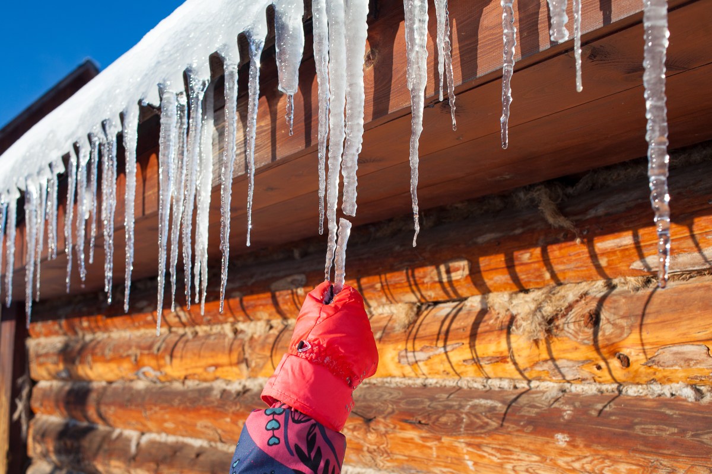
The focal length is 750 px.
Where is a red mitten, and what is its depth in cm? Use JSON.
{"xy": [326, 358], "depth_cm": 112.5}
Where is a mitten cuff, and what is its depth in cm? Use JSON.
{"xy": [310, 391], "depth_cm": 111.3}
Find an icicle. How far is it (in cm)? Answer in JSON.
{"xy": [226, 177], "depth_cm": 142.0}
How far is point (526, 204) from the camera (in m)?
1.520
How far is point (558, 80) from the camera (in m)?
1.052
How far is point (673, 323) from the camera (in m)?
1.249
